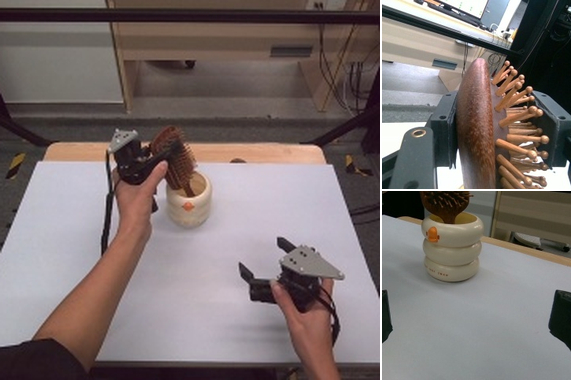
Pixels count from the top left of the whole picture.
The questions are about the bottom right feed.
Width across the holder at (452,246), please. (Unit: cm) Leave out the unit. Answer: 9.7
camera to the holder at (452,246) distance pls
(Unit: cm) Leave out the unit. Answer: 25.8
